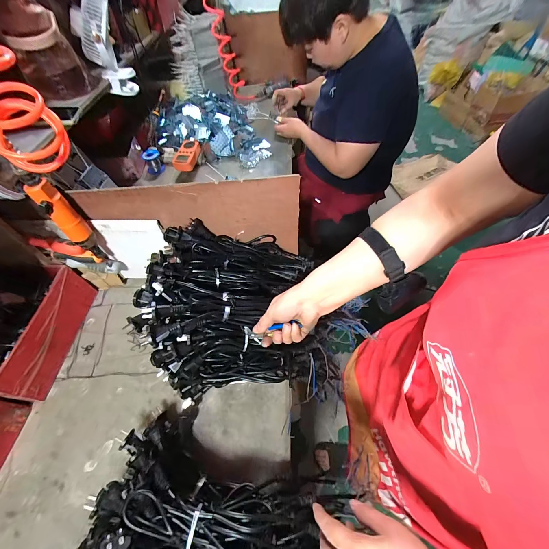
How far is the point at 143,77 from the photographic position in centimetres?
101.8

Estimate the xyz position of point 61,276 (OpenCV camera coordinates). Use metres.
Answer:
(-0.476, 0.004, 0.580)

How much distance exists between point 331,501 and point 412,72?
3.878 ft

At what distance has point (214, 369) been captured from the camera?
1.543 feet

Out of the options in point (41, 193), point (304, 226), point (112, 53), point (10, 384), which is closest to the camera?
point (41, 193)

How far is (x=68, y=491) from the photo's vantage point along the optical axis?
44.2 cm

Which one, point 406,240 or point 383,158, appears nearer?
point 406,240

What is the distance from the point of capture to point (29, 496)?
440mm

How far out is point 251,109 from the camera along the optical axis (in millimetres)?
1109

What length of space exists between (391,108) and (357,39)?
246 mm

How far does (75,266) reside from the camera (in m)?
0.579

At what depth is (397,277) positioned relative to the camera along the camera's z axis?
351mm

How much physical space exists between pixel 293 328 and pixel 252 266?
18.7cm

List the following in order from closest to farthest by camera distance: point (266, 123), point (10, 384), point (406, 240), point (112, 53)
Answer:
point (406, 240) < point (10, 384) < point (112, 53) < point (266, 123)

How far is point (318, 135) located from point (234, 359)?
0.801 meters

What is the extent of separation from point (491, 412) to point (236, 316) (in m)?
0.337

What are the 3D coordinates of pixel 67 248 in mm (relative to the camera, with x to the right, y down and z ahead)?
(-426, -54, 532)

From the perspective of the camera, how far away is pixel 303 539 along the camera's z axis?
0.363 m

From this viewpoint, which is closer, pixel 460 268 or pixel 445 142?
pixel 460 268

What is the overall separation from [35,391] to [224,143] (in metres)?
0.849

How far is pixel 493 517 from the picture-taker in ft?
0.672

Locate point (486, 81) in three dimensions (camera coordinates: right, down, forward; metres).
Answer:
(1.634, -1.481, 1.993)

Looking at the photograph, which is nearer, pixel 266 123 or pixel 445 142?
pixel 266 123
